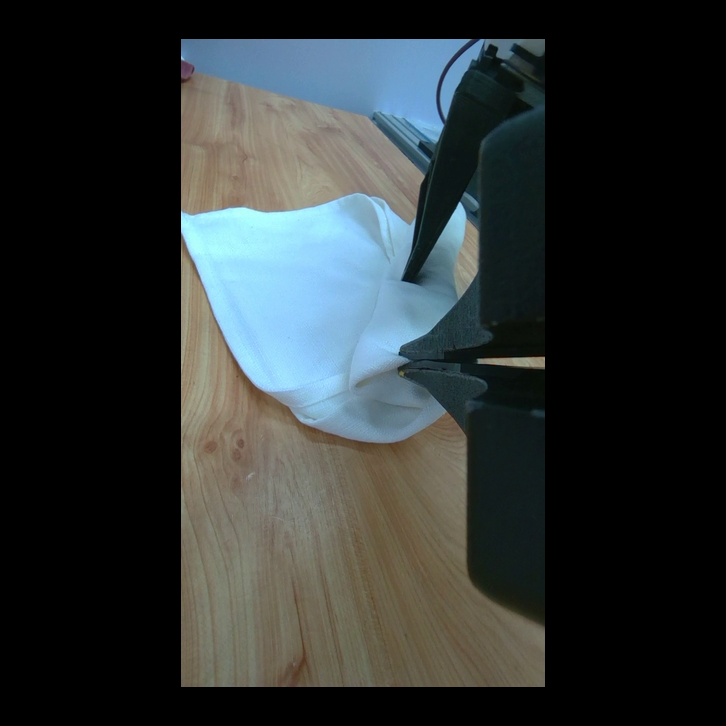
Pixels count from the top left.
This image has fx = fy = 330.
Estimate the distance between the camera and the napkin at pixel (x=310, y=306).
20.4 centimetres
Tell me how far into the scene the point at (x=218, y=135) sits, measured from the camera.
37.0 centimetres
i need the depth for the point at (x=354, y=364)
16.4 centimetres
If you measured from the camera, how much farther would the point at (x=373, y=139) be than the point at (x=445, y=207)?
36.8 centimetres
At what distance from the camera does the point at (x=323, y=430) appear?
14.9 centimetres
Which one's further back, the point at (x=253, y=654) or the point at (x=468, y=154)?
the point at (x=468, y=154)
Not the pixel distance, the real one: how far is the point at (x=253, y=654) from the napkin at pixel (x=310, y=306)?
16.2 centimetres
